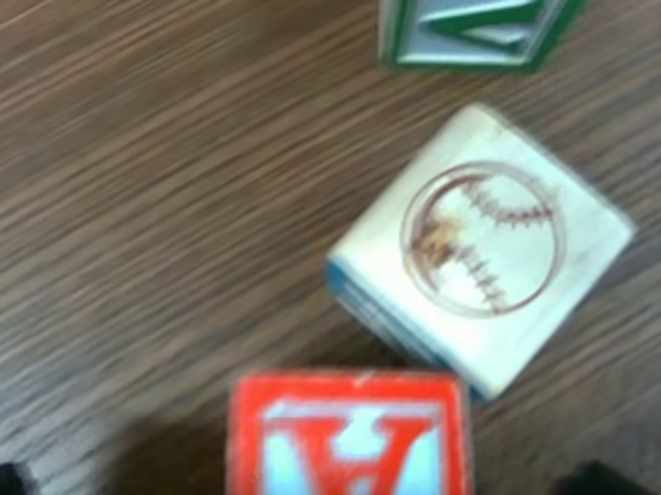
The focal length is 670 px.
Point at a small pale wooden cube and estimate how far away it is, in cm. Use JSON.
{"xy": [475, 254], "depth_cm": 9.2}
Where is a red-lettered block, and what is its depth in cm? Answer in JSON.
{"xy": [348, 448], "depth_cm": 8.5}
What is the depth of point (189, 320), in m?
0.121
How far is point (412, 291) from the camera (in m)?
0.091
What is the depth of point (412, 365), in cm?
11.7
